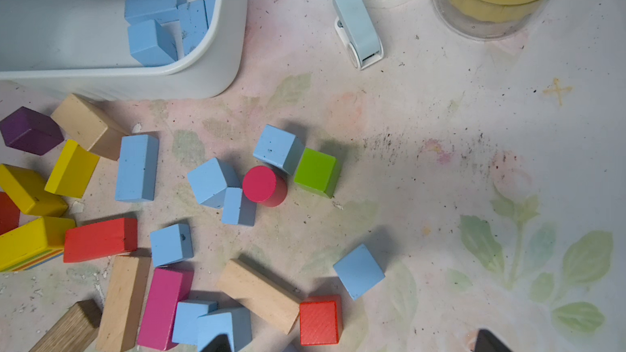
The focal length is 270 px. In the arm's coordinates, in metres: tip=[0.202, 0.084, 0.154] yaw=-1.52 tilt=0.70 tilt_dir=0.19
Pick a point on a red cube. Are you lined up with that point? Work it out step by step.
Red cube: at (320, 309)
Going straight down, the gripper lands at: (366, 296)
Gap right in the picture: about -0.036 m
Gap up in the picture: about -0.009 m
Picture right, in the arm's axes = (cos(yaw), sin(yaw)) = (cos(-1.52), sin(-1.52)) = (0.051, -0.999)
Picture up, in the arm's axes = (-sin(yaw), cos(yaw)) = (0.999, 0.051)
Move = gap right * picture right + gap up * picture up = -0.036 * (0.051, -0.999) + (-0.009) * (0.999, 0.051) = (-0.011, 0.036) m
New position = tip + move = (0.202, 0.084) + (-0.011, 0.036) = (0.191, 0.120) m
Distance to move = sqrt((-0.011)^2 + 0.036^2) = 0.038 m
Lined up (within 0.02 m)? 0.038 >= 0.02, so no
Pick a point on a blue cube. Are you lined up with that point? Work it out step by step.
Blue cube: at (360, 273)
Going straight down, the gripper lands at: (366, 296)
Gap right in the picture: about -0.004 m
Gap up in the picture: about 0.015 m
Picture right, in the arm's axes = (cos(yaw), sin(yaw)) = (cos(-1.52), sin(-1.52)) = (0.051, -0.999)
Picture up, in the arm's axes = (-sin(yaw), cos(yaw)) = (0.999, 0.051)
Move = gap right * picture right + gap up * picture up = -0.004 * (0.051, -0.999) + 0.015 * (0.999, 0.051) = (0.015, 0.005) m
New position = tip + move = (0.202, 0.084) + (0.015, 0.005) = (0.217, 0.089) m
Distance to move = sqrt(0.015^2 + 0.005^2) = 0.016 m
Lined up (within 0.02 m)? 0.016 < 0.02, so yes
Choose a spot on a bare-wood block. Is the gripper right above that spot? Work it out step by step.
Bare-wood block: at (67, 339)
Going straight down, the gripper lands at: (366, 296)
Gap right in the picture: about -0.265 m
Gap up in the picture: about -0.040 m
Picture right, in the arm's axes = (cos(yaw), sin(yaw)) = (cos(-1.52), sin(-1.52)) = (0.051, -0.999)
Picture up, in the arm's axes = (-sin(yaw), cos(yaw)) = (0.999, 0.051)
Move = gap right * picture right + gap up * picture up = -0.265 * (0.051, -0.999) + (-0.040) * (0.999, 0.051) = (-0.053, 0.263) m
New position = tip + move = (0.202, 0.084) + (-0.053, 0.263) = (0.149, 0.347) m
Distance to move = sqrt((-0.053)^2 + 0.263^2) = 0.268 m
Lined up (within 0.02 m)? 0.268 >= 0.02, so no
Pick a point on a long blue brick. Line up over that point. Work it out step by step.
Long blue brick: at (137, 169)
Going straight down, the gripper lands at: (366, 296)
Gap right in the picture: about -0.221 m
Gap up in the picture: about 0.103 m
Picture right, in the arm's axes = (cos(yaw), sin(yaw)) = (cos(-1.52), sin(-1.52)) = (0.051, -0.999)
Picture up, in the arm's axes = (-sin(yaw), cos(yaw)) = (0.999, 0.051)
Move = gap right * picture right + gap up * picture up = -0.221 * (0.051, -0.999) + 0.103 * (0.999, 0.051) = (0.092, 0.226) m
New position = tip + move = (0.202, 0.084) + (0.092, 0.226) = (0.294, 0.310) m
Distance to move = sqrt(0.092^2 + 0.226^2) = 0.244 m
Lined up before moving (within 0.02 m)? 0.244 >= 0.02, so no
